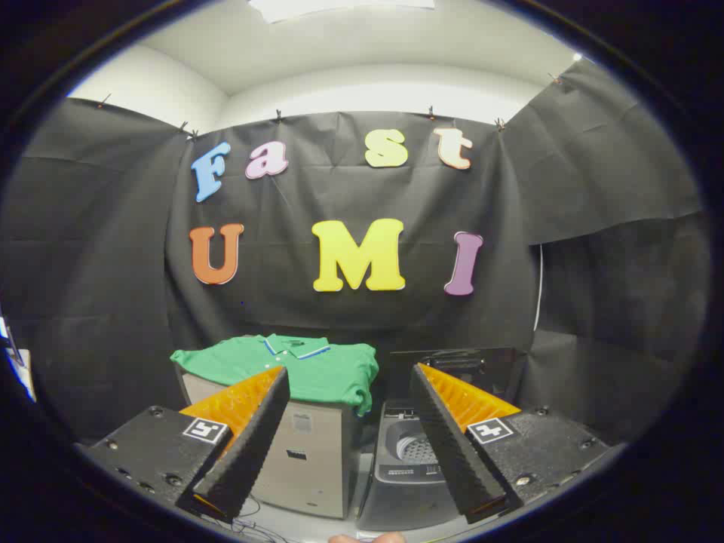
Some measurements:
camera depth of the point at (262, 328) - 1017 millimetres.
the point at (190, 284) distance from viewpoint - 1004 millimetres.
further back: the point at (329, 374) or the point at (430, 327) - The point at (430, 327).
farther target (the point at (527, 260), the point at (188, 335)) - The point at (188, 335).
camera depth of the point at (532, 316) - 853 millimetres.
direct distance the point at (532, 316)–the point at (527, 260) - 280 millimetres.
